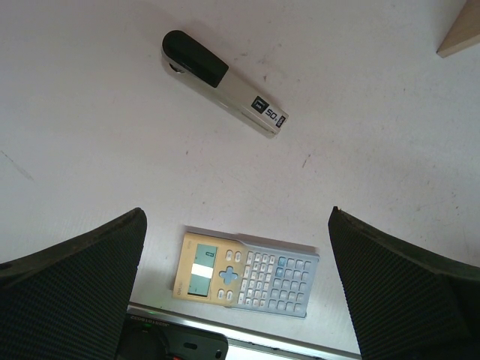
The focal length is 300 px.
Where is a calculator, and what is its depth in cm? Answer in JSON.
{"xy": [241, 274], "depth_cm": 33.7}
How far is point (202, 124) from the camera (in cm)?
33.6
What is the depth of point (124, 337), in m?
0.306
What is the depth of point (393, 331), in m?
0.089
